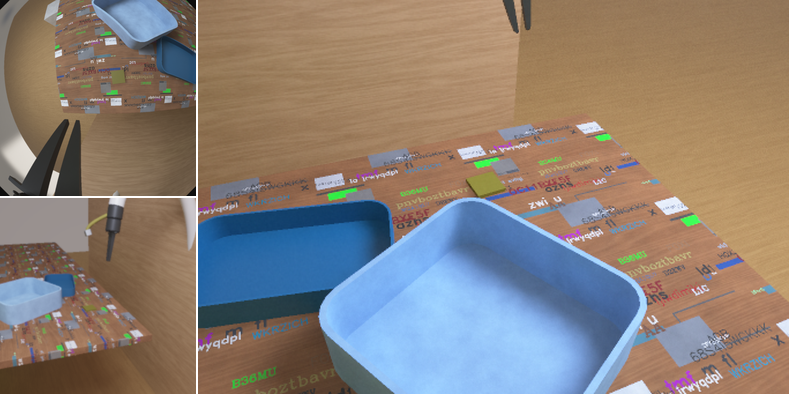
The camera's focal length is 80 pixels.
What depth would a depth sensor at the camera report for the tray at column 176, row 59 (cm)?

21.8

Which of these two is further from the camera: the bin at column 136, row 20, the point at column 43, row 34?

point at column 43, row 34

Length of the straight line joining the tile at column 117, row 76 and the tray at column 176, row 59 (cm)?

29.7

